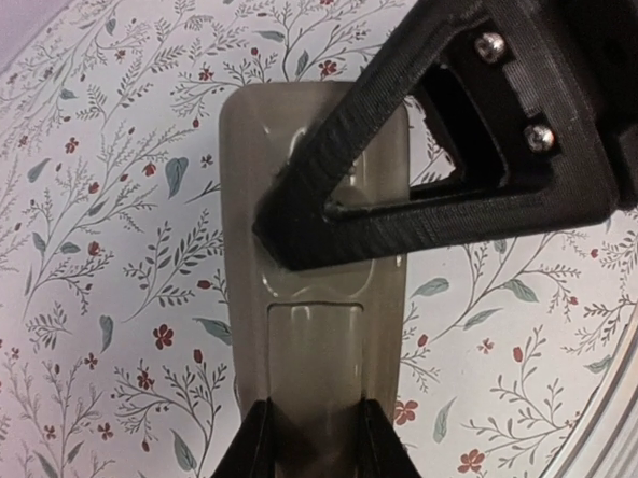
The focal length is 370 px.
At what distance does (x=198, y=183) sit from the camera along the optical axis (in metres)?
0.261

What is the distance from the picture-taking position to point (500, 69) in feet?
0.202

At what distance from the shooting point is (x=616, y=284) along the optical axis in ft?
0.734

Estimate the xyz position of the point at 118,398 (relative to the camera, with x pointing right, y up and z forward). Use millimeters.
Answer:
(-146, -118, 224)

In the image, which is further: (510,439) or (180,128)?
(180,128)

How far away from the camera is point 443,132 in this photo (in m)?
0.107

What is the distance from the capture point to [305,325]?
0.292 feet

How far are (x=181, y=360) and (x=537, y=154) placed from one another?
0.237m

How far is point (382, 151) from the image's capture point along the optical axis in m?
0.084

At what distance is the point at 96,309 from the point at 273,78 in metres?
0.232

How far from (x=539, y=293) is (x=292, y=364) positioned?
214mm

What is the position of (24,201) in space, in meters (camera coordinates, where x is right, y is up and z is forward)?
(-0.278, 0.033, 0.269)

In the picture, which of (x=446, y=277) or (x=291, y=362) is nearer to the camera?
(x=291, y=362)

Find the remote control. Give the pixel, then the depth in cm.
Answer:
(318, 332), 8.9 cm

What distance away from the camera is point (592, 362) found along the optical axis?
211 millimetres

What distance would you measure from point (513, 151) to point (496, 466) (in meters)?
0.230

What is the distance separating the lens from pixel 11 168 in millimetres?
281
